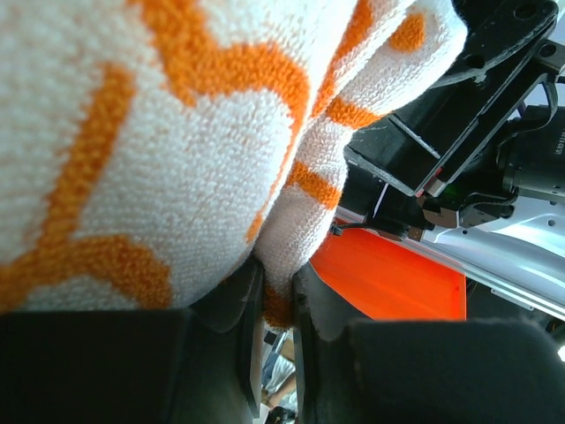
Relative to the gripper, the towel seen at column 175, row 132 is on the left.
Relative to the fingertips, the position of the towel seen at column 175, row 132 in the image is higher.
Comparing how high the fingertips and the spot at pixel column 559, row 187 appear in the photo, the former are lower.
